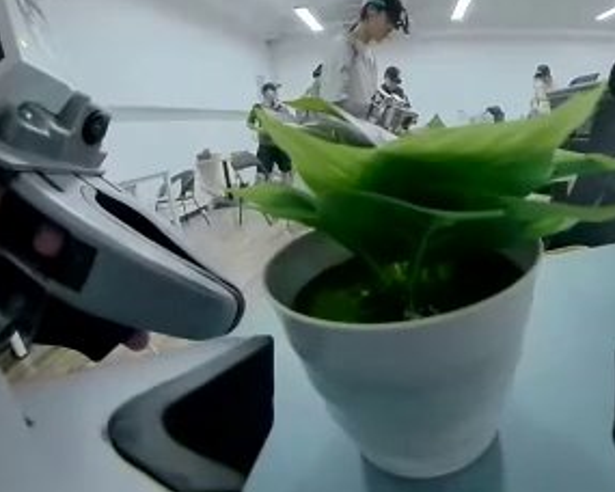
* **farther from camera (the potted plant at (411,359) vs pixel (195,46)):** pixel (195,46)
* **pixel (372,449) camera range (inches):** 4.9
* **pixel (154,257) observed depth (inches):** 5.2
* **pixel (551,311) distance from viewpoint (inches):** 7.5
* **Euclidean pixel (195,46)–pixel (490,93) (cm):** 456.6
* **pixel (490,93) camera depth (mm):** 4298
